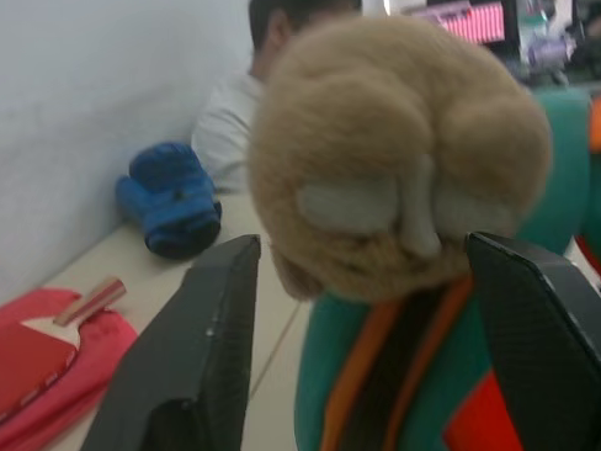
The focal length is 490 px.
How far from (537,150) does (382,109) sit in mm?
37

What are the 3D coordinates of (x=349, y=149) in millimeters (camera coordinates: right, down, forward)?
(9, -15, 93)

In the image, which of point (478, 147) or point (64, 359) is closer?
point (478, 147)

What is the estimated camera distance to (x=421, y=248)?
10.6cm

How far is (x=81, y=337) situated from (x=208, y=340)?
537 millimetres

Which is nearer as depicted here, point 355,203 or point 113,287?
point 355,203

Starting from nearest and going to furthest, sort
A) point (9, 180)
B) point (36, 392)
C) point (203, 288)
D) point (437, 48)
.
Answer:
1. point (203, 288)
2. point (437, 48)
3. point (36, 392)
4. point (9, 180)

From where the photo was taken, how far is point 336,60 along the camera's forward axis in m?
0.105

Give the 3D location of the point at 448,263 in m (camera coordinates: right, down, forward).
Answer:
(0.034, 0.009, 0.110)

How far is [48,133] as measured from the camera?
74.2cm

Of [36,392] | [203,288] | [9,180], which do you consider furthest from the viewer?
[9,180]

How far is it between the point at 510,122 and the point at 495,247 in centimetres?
2.9

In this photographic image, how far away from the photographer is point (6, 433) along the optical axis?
42.8cm

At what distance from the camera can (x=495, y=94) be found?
0.347ft

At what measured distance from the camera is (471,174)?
103 millimetres

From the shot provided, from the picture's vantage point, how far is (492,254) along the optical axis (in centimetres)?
8.9

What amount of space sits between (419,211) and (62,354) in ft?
1.651

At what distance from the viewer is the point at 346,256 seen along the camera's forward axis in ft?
0.351

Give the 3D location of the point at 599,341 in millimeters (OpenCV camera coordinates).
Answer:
(39, 15, 63)

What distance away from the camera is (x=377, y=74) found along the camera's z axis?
3.96 inches

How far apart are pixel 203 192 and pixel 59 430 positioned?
40.3 centimetres

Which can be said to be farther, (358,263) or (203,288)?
(358,263)
